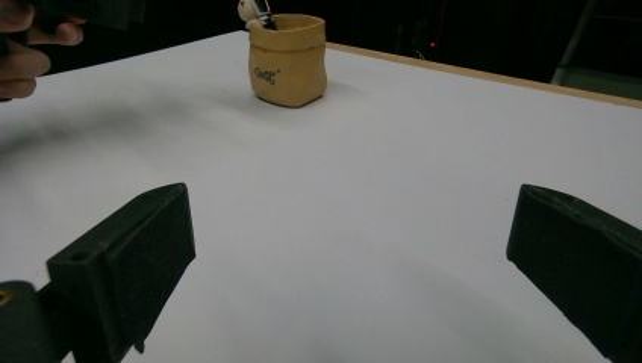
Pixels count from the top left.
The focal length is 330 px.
(1) Compute the depth of the point at (573,282) in camera coordinates. Use millimetres. A rough figure will do.
Solution: 71 mm
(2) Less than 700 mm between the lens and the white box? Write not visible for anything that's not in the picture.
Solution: not visible
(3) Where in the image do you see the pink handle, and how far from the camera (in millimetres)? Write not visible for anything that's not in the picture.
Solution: not visible
(4) Camera-to-point at (134,130) range, in millimetres? A rough figure will do.
Solution: 312 mm
